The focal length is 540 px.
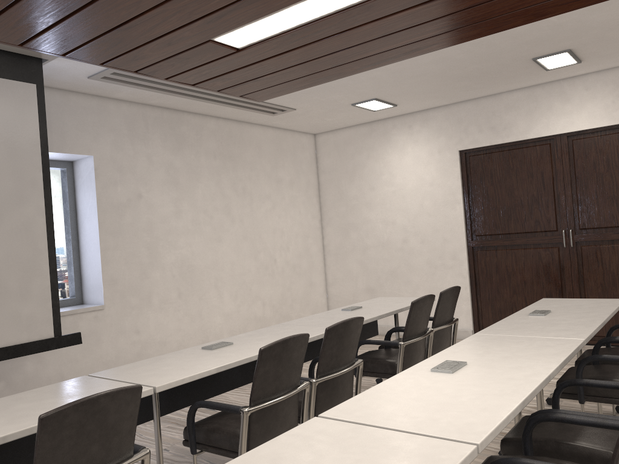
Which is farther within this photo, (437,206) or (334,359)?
(437,206)

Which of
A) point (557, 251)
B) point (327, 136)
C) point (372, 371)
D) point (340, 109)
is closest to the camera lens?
point (372, 371)

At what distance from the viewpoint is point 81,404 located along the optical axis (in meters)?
1.75

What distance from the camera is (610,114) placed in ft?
18.4

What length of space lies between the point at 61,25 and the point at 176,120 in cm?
349

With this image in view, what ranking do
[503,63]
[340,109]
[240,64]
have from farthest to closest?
1. [340,109]
2. [503,63]
3. [240,64]

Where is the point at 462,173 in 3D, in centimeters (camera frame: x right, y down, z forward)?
(189, -73, 664)

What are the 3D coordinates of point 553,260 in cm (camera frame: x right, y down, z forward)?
(275, 32, 604)

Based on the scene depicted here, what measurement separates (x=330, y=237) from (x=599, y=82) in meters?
3.89

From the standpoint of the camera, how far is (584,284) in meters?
5.86

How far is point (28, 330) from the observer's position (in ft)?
12.8

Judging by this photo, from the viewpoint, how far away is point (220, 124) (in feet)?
21.1

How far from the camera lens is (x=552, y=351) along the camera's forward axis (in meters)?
2.54

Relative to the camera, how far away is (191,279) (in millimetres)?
5938

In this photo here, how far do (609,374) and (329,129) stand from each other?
5338 millimetres

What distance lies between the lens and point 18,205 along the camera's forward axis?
3906 millimetres

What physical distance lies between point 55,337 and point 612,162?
557 centimetres

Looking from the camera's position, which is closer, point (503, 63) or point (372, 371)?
point (372, 371)

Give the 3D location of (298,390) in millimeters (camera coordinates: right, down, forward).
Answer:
(-57, 805, 2723)

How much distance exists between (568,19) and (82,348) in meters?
4.93

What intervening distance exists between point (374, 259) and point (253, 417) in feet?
16.6

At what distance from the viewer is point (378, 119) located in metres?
7.22
